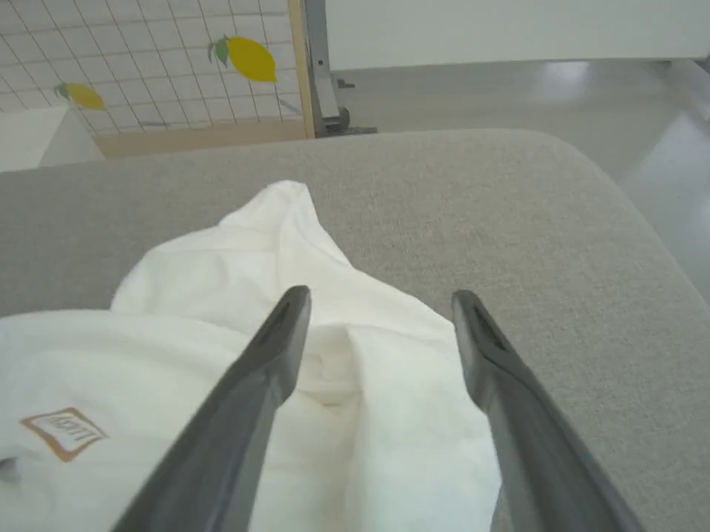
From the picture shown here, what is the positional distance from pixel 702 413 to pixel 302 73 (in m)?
0.76

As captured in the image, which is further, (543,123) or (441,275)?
(543,123)

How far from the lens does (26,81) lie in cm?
66.7

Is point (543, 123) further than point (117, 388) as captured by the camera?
Yes

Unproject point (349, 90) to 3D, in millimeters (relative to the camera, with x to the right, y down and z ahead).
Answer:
(-16, -524, 1085)

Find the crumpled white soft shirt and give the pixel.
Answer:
[226, 274]

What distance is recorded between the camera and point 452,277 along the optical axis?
25.1 centimetres

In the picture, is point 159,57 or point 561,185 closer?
point 561,185

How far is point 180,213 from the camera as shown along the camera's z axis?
292 mm

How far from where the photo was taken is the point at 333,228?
278mm

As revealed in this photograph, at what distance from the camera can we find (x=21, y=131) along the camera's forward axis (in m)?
0.74

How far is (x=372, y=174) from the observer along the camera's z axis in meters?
0.32

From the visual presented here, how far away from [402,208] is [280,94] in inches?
22.48

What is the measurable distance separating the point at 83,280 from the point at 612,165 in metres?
1.05

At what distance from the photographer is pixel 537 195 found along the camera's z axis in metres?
0.31

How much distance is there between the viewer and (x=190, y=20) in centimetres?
62.2

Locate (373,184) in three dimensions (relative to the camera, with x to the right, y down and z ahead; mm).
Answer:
(16, -71, 315)

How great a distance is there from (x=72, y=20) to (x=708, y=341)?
92.4cm
